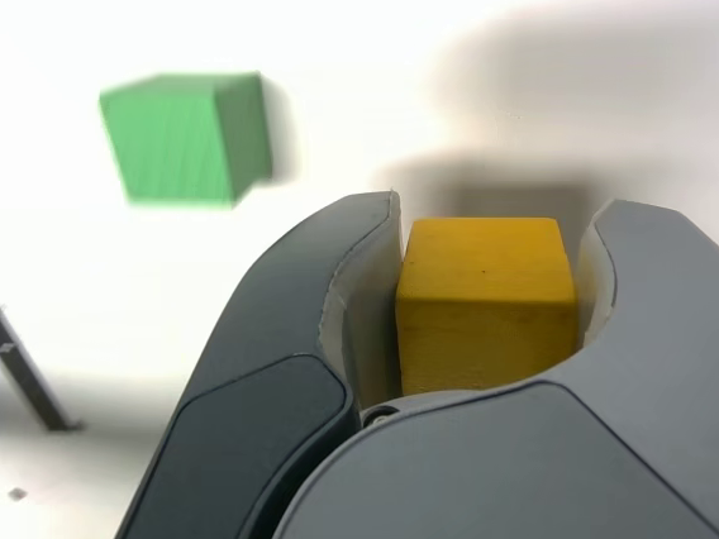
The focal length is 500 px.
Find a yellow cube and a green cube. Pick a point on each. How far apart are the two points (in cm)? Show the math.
Yellow cube: at (486, 318), depth ≈ 10.9 cm
Green cube: at (189, 134), depth ≈ 16.0 cm
Gap across the image ≈ 10.2 cm
Depth gap = 16.0 - 10.9 = 5.1 cm
Distance = sqrt(gap across the image^2 + depth gap^2) = sqrt(10.2^2 + 5.1^2) = 11.4 cm
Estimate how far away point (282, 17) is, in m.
0.178
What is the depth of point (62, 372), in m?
0.280
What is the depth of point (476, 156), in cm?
19.6
